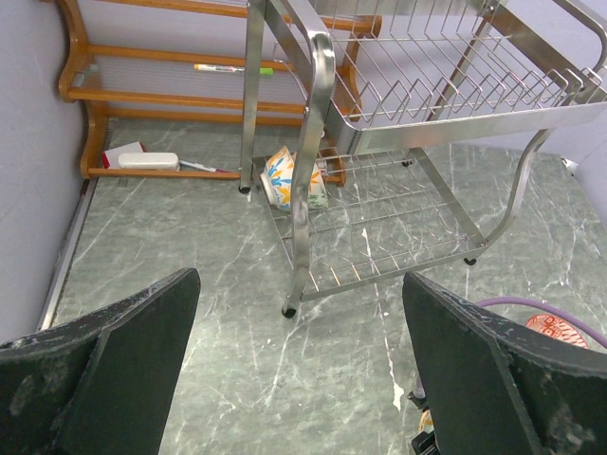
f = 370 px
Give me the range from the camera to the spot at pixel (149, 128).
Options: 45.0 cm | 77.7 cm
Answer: 77.7 cm
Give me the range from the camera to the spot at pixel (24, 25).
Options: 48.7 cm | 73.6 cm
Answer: 48.7 cm
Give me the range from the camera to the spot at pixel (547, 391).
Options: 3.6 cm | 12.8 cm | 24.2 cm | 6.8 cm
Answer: 6.8 cm
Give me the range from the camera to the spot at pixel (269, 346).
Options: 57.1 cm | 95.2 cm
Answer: 57.1 cm
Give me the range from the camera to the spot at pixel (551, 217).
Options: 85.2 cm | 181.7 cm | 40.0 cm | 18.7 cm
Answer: 85.2 cm
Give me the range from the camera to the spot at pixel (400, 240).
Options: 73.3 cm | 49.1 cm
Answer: 73.3 cm
